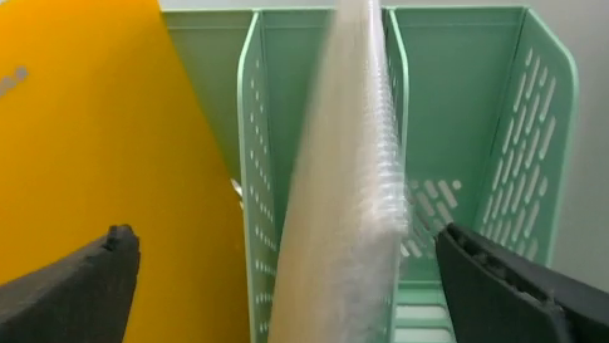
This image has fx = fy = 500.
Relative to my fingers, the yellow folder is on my left.
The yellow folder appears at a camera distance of 0.210 m.
